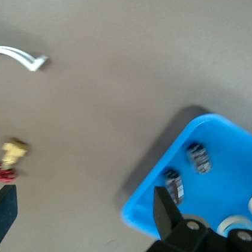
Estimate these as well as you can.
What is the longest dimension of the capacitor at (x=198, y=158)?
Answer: Roughly 53 mm
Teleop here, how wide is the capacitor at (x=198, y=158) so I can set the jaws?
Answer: Roughly 31 mm
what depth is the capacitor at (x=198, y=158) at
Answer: Roughly 397 mm
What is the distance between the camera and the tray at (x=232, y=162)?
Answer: Roughly 422 mm
